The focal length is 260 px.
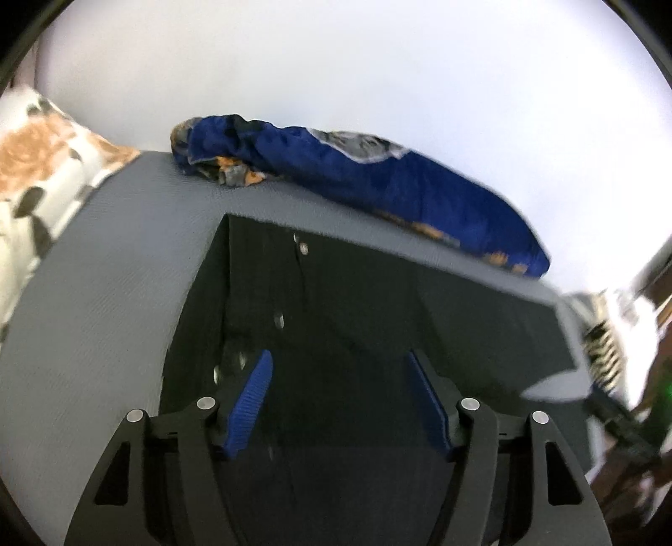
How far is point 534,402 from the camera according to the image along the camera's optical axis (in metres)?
0.300

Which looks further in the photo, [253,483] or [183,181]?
[183,181]

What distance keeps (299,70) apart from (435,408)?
1.369 feet

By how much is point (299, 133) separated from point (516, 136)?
1.286 ft

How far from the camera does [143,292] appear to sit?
20.1cm

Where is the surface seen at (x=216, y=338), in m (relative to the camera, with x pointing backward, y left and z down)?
(-0.197, 0.101, 0.046)

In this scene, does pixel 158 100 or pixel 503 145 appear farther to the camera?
pixel 503 145

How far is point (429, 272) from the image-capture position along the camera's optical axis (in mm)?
367

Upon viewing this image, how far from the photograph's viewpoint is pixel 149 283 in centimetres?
20.9

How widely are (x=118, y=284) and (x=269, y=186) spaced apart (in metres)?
0.248

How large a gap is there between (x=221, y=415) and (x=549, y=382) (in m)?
0.547

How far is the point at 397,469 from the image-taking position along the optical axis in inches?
7.31

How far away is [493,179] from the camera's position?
0.404 m

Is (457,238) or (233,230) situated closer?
(233,230)

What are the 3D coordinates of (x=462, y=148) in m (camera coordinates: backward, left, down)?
(-0.367, -0.219, -0.237)

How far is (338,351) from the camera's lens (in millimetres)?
234

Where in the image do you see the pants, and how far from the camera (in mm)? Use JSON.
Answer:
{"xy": [336, 319], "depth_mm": 254}

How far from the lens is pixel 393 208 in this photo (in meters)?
0.333
